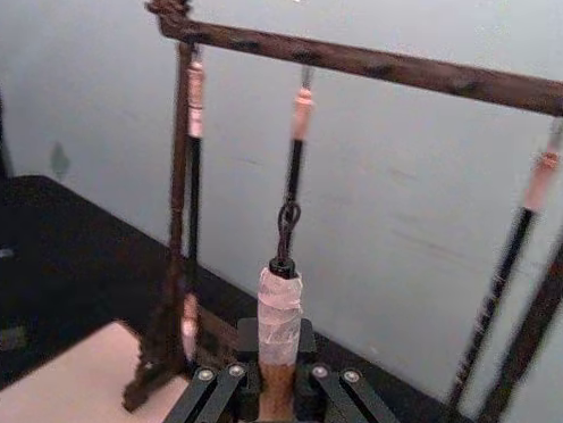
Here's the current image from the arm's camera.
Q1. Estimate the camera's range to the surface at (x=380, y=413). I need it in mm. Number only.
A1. 121

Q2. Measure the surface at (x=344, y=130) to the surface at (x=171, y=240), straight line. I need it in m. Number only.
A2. 0.190

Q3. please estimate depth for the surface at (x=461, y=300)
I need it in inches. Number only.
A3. 16.5

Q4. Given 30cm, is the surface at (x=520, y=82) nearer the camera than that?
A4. Yes.

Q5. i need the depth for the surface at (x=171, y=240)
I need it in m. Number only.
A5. 0.369

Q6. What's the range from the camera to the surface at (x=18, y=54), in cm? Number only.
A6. 72.2

